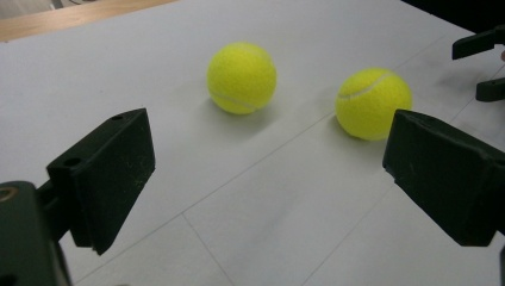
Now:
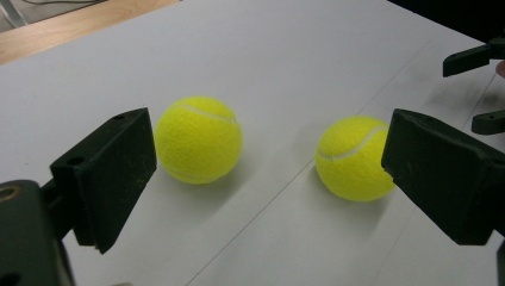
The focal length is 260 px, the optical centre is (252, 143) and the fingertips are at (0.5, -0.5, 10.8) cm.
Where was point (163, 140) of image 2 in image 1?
[217, 68]
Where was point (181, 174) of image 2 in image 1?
[227, 98]
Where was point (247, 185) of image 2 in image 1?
[276, 123]
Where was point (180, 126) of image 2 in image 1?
[232, 57]
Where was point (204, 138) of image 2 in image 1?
[250, 68]
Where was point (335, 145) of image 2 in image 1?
[353, 86]
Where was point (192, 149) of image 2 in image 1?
[239, 75]
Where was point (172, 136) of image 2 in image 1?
[225, 65]
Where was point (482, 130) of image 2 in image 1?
[486, 97]
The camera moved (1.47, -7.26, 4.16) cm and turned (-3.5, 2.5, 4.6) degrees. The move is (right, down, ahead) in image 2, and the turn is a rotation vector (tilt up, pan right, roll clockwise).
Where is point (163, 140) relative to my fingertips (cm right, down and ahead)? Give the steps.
Same point in image 1: (217, 68)
Lens distortion: small
Corrected for the turn = (217, 68) rotated by (3.5, -2.5, -4.6) degrees = (198, 53)
Disparity in y = 53 - 140 = -87 px
Pixels from centre = 53 - 143 = -90 px
Depth = (focal length · move down - pixels from centre · move ahead) / disparity = (260 · (-7.26) - (-90) · 4.16) / (-87) = (-1887.6 - (-374.4)) / (-87) = -1513.2 / (-87) = 17.4 cm
Right of the camera = (x - centre x) · depth / focal length = (163 - 252) · 17.4 / 260 = -6.0 cm
Down from the camera = (y - centre y) · depth / focal length = (140 - 143) · 17.4 / 260 = -0.2 cm
Offset = (right, down, depth) - fingertips = (-6.0, -0.2, 17.4) - (0.5, -0.5, 10.8) = (-6.5, 0.3, 6.6) cm
If I closed now, would that point be between the fingertips? no
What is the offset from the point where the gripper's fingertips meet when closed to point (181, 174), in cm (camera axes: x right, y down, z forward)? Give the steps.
Same point in image 1: (227, 98)
Lens distortion: small
Corrected for the turn = (227, 98) rotated by (3.5, -2.5, -4.6) degrees = (211, 84)
Disparity in y = 84 - 174 = -90 px
Pixels from centre = 84 - 143 = -59 px
Depth = (focal length · move down - pixels from centre · move ahead) / disparity = (260 · (-7.26) - (-59) · 4.16) / (-90) = (-1887.6 - (-245.44)) / (-90) = -1642.16 / (-90) = 18.2 cm
Right of the camera = (x - centre x) · depth / focal length = (181 - 252) · 18.2 / 260 = -5.0 cm
Down from the camera = (y - centre y) · depth / focal length = (174 - 143) · 18.2 / 260 = 2.2 cm
Offset = (right, down, depth) - fingertips = (-5.0, 2.2, 18.2) - (0.5, -0.5, 10.8) = (-5.5, 2.7, 7.4) cm
If I closed now, would that point be between the fingertips? no
